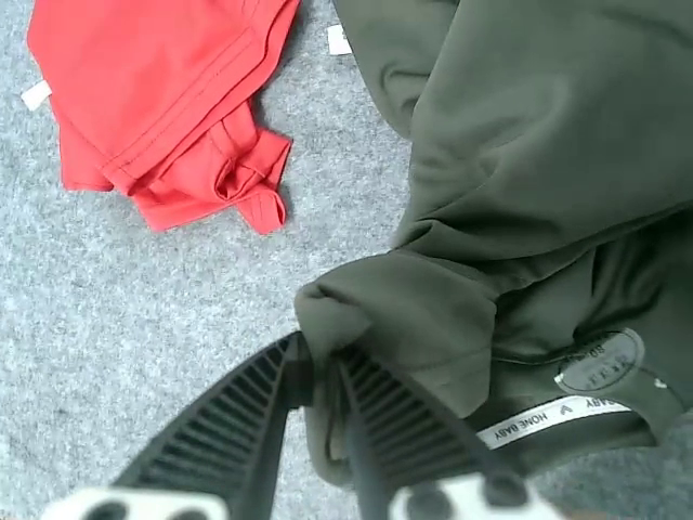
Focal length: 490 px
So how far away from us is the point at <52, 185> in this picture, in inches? Maybe 12 in.
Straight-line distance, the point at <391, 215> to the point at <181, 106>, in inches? Best guess: 5 in.
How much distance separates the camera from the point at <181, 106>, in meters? 0.26 m or so.
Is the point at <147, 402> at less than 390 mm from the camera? yep
